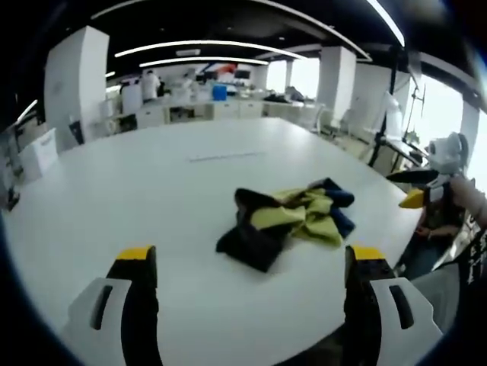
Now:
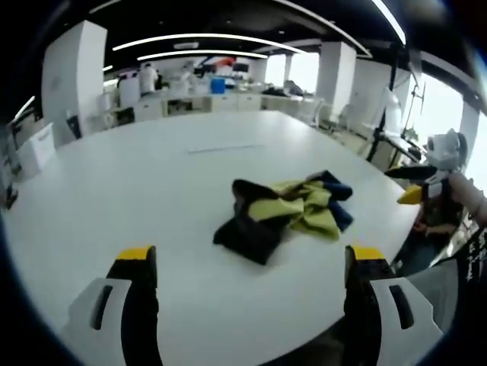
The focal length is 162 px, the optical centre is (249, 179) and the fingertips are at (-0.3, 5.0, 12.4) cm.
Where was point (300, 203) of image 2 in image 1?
[301, 211]
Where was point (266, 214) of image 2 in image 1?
[268, 223]
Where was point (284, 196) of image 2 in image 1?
[286, 204]
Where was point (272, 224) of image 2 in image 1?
[273, 233]
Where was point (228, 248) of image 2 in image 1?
[231, 257]
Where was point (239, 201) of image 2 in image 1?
[241, 210]
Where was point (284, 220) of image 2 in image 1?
[286, 229]
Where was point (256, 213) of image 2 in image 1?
[257, 222]
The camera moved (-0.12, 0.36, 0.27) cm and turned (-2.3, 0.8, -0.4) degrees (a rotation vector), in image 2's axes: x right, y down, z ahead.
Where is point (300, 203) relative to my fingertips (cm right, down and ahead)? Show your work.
Match in image 1: (301, 211)
Lens distortion: small
With the camera's turn undone = (301, 211) rotated by (2.3, -0.8, 0.4) degrees = (298, 205)
Parallax in x = 298 - 300 = -2 px, too small to triangulate
Estimated depth ~ 30.7 cm
Right of the camera ~ 10.0 cm
Down from the camera ~ 4.6 cm
From the fingertips = (right, down, depth) - fingertips = (10.0, 4.6, 30.7) - (-0.3, 5.0, 12.4) = (10.3, -0.4, 18.3) cm
Between the fingers? no
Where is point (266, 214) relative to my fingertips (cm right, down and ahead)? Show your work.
Match in image 1: (268, 223)
Lens distortion: small
With the camera's turn undone = (268, 223) rotated by (2.3, -0.8, 0.4) degrees = (265, 216)
Parallax in y = 216 - 214 = 2 px, too small to triangulate
Estimated depth ~ 27.0 cm
Right of the camera = (x - centre x) * depth / focal length = (266 - 249) * 27.0 / 162 = 2.8 cm
Down from the camera = (y - centre y) * depth / focal length = (214 - 179) * 27.0 / 162 = 5.8 cm
From the fingertips = (right, down, depth) - fingertips = (2.8, 5.8, 27.0) - (-0.3, 5.0, 12.4) = (3.1, 0.8, 14.6) cm
Between the fingers? no
